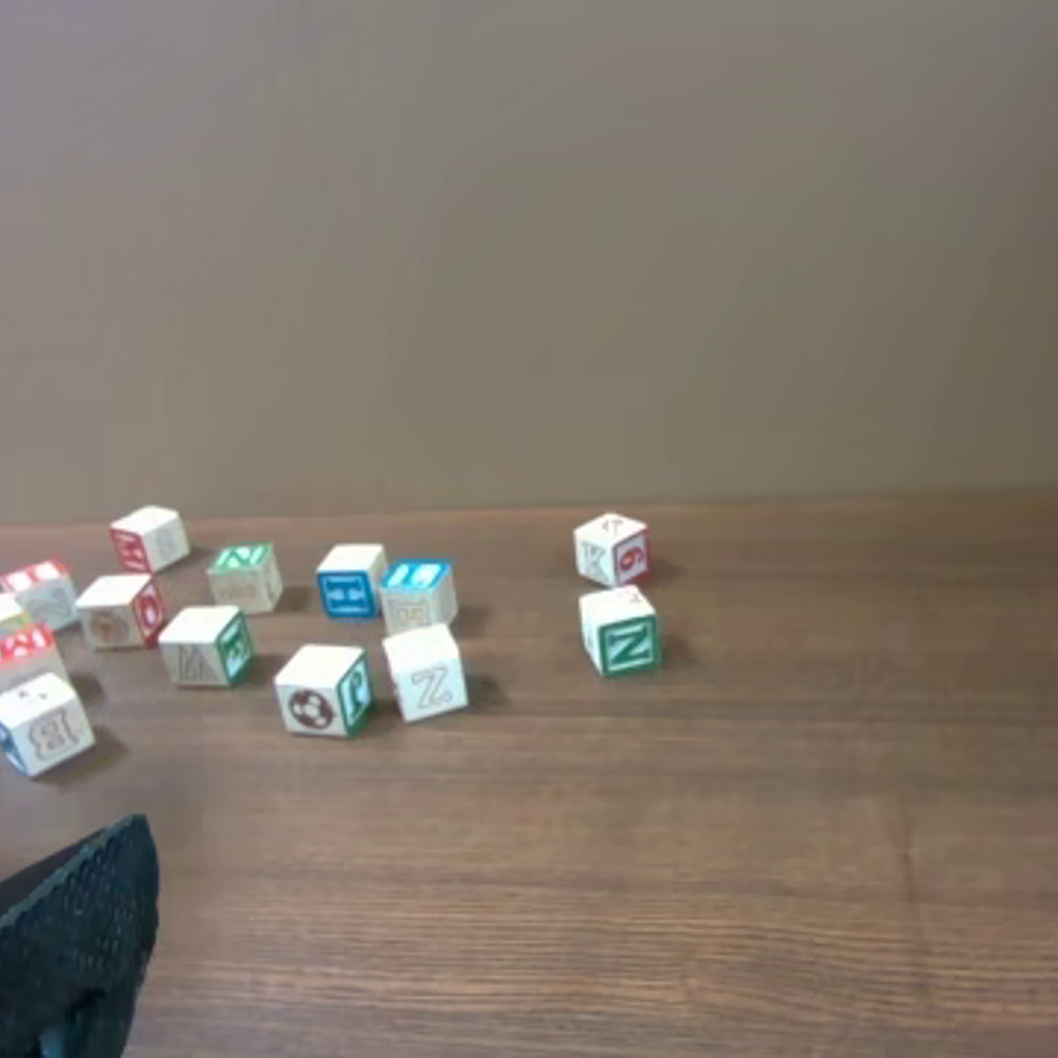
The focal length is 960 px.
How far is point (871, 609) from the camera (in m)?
0.492
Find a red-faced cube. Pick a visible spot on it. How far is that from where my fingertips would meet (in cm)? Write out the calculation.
Where the fingertips would meet: at (615, 876), depth ≈ 9.5 cm
Red-faced cube: at (609, 542), depth ≈ 52.2 cm
Forward = object depth - fingertip depth = 52.2 - 9.5 = 42.7 cm
Right of the fingertips ≈ -0.4 cm
Down from the fingertips ≈ -2.6 cm
Straight-line distance = √(forward² + right² + down²) = √(42.7² + (-0.4)² + (-2.6)²) = 42.8 cm
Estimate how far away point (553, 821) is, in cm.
36.9
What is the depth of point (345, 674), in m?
0.421
